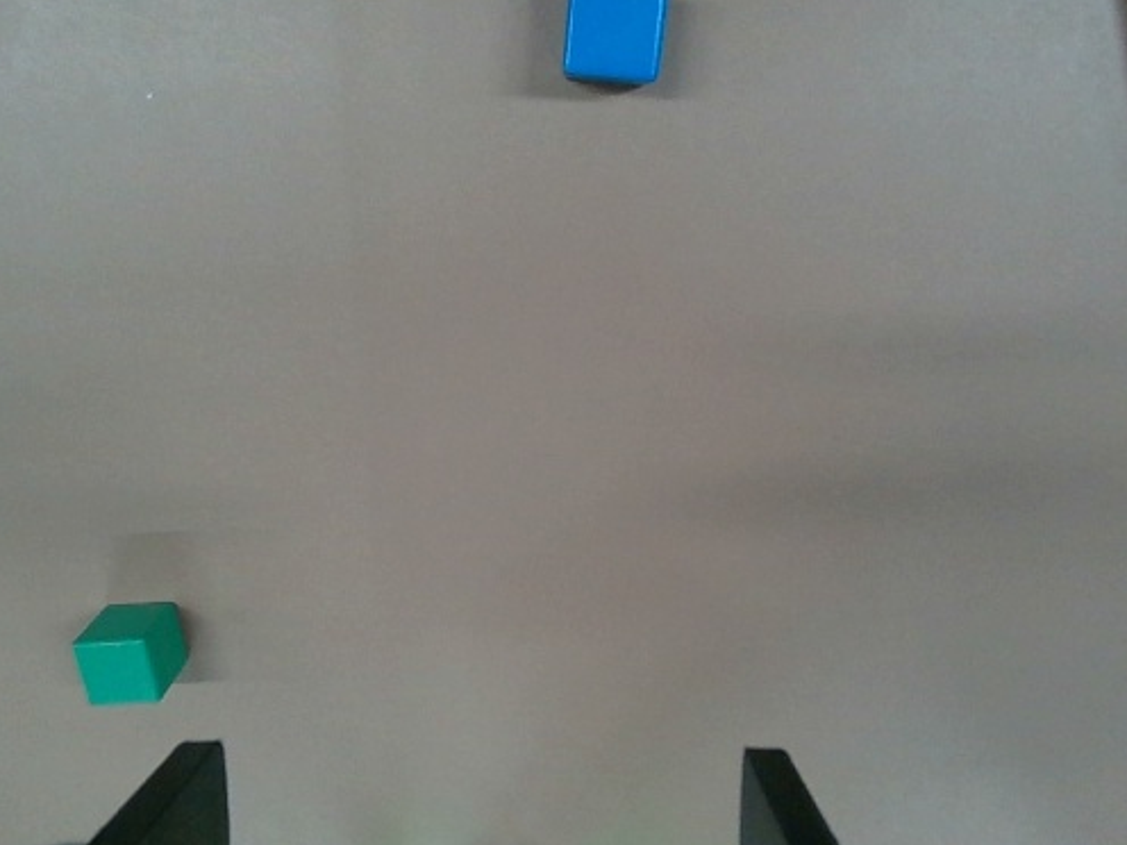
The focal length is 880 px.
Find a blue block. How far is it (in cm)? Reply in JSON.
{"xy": [619, 5], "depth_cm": 44.0}
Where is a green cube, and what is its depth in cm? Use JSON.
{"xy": [132, 646], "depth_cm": 56.2}
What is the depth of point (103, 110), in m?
0.50
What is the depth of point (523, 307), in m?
0.54
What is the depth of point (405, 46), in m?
0.49
